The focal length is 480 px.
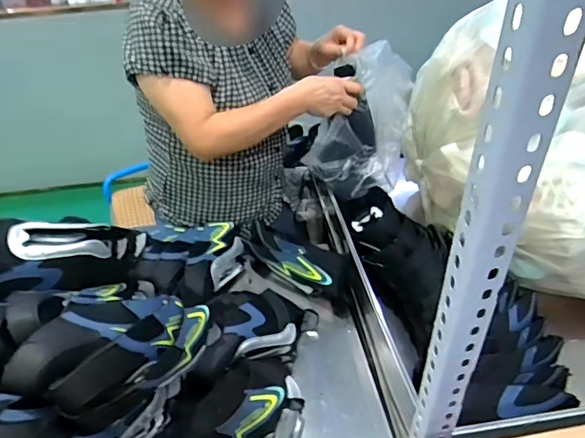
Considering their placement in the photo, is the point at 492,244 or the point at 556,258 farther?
the point at 556,258

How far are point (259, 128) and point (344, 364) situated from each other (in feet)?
1.515

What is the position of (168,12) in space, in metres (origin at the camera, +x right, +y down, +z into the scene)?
(-0.223, -0.374, 0.858)

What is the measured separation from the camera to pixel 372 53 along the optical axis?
3.054 ft

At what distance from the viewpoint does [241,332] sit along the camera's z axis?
70.2cm

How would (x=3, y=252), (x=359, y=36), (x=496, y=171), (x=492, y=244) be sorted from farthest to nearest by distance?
(x=359, y=36)
(x=3, y=252)
(x=492, y=244)
(x=496, y=171)

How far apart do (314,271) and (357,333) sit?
0.432ft

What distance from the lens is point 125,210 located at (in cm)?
157.4

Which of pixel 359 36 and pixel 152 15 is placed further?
pixel 359 36

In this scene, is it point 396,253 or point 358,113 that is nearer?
point 396,253

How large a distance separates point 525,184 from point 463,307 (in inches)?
5.36

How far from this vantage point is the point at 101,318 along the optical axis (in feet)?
1.728

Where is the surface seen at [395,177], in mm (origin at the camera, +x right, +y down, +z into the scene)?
(231, -93, 1070)

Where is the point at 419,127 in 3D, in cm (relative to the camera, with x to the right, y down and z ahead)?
(23.6, -17.0, 88.3)

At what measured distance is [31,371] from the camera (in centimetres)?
46.0

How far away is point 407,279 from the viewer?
0.798 metres

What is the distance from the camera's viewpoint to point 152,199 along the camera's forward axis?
3.686 feet

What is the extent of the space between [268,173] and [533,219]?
22.80 inches

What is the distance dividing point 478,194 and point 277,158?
0.782 m

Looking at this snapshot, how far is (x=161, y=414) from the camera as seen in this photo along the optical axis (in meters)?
0.598

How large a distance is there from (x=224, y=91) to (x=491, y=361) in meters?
0.667

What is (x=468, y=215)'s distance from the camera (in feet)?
1.222

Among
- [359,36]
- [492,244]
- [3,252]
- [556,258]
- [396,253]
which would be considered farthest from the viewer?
[359,36]
